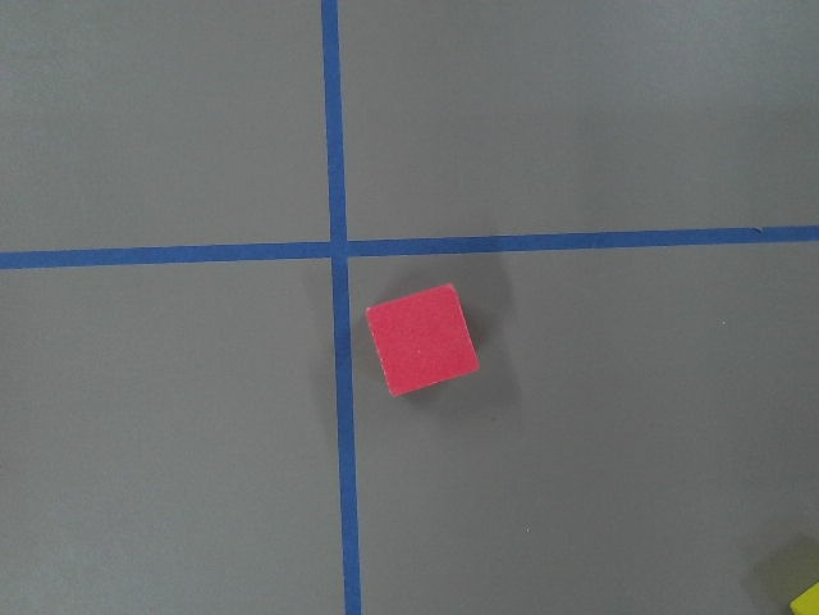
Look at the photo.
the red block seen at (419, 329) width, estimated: 1.9 inches
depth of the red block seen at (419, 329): 12.3 inches
